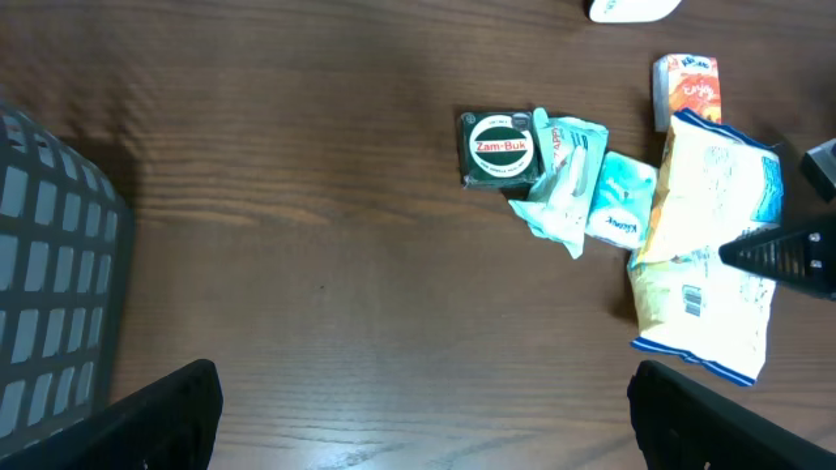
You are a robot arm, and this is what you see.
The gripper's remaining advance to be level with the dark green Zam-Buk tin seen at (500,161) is 11.1 inches.
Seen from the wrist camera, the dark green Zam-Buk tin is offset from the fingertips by 2.7 inches right.
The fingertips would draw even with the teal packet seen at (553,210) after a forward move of 9.9 inches.
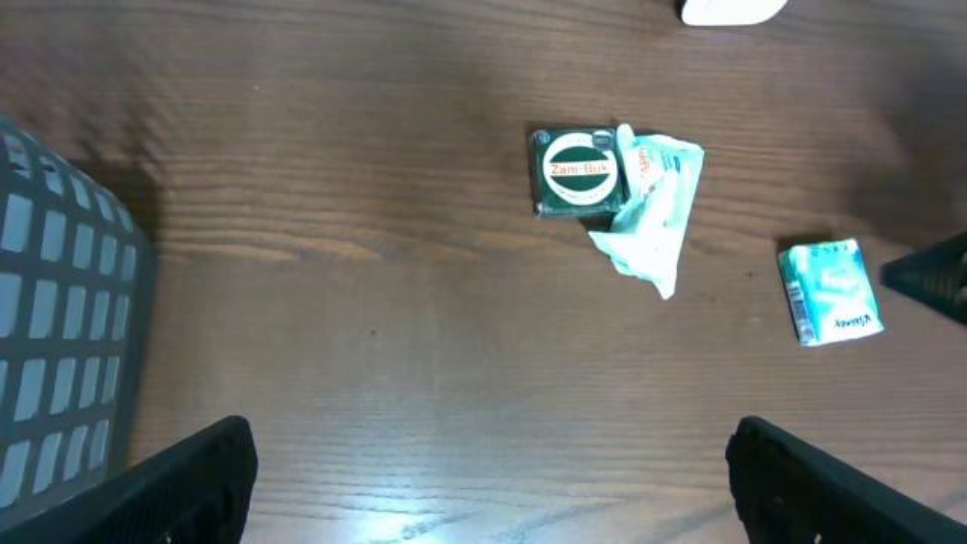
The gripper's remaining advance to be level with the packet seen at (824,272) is 10.4 inches.
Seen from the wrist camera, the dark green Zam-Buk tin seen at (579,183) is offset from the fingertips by 2.7 inches right.
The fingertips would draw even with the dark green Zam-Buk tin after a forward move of 11.1 inches.
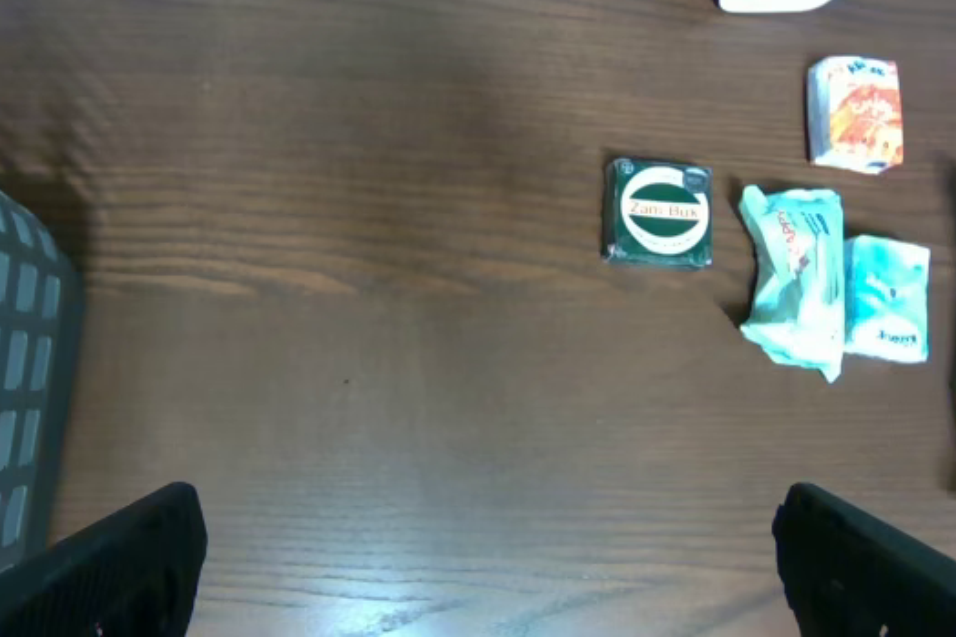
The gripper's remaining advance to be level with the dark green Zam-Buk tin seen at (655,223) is 10.9 inches.
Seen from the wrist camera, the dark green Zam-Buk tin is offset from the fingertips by 4.1 inches right.
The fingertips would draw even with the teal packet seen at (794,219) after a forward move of 11.3 inches.
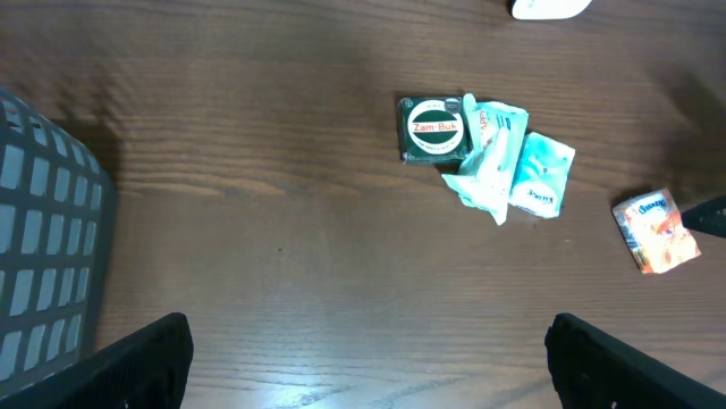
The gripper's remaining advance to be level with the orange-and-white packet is 9.6 inches.
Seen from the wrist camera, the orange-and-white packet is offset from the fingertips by 11.8 inches right.
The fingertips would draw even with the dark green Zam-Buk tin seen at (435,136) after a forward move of 11.1 inches.
